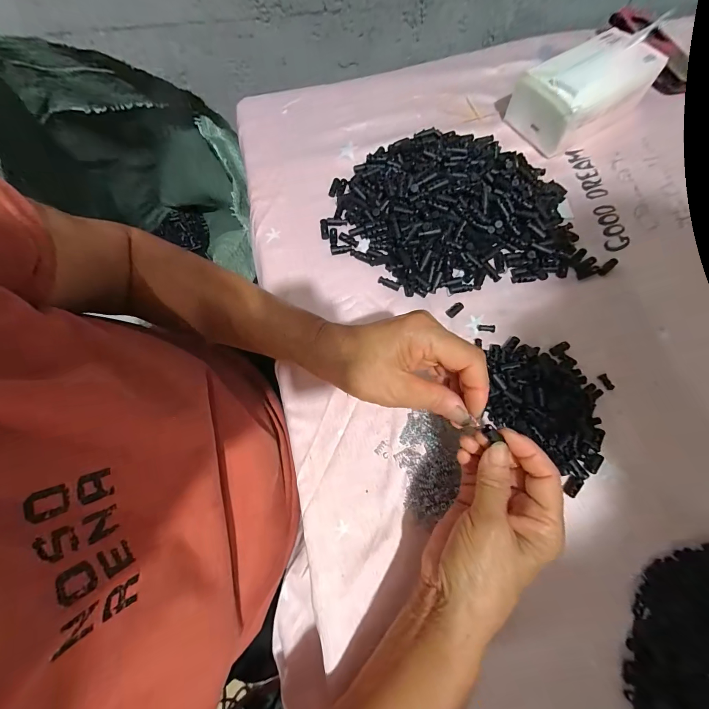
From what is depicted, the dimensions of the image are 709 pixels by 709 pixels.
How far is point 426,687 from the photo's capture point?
0.209 metres

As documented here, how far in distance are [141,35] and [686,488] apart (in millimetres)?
1033

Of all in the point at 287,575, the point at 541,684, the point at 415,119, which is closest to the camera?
the point at 541,684

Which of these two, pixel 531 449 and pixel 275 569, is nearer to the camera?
pixel 531 449

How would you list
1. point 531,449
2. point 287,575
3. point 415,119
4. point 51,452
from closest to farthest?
point 51,452 → point 531,449 → point 287,575 → point 415,119

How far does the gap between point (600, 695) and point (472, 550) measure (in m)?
0.187

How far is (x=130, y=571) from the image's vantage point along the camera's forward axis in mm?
182

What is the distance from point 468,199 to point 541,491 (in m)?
0.305

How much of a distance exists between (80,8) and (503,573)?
969mm

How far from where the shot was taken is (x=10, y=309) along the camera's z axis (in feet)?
0.554

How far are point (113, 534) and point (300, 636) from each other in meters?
0.243

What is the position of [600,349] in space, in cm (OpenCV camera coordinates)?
(25.9, -0.5, 35.9)

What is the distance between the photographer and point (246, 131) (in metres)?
0.461

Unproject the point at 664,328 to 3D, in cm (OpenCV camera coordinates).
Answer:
(33.4, -2.9, 36.7)

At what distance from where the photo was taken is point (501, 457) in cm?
24.4

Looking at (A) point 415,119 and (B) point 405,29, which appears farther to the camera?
(B) point 405,29

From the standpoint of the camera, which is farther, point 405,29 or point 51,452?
point 405,29

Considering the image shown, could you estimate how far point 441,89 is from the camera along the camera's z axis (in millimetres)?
480

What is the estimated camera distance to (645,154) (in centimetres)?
44.4

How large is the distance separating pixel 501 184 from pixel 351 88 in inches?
10.65

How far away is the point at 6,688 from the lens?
0.128 m

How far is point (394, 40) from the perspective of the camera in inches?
27.07

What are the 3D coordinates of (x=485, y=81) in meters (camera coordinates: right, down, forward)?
(0.188, -0.393, 0.483)
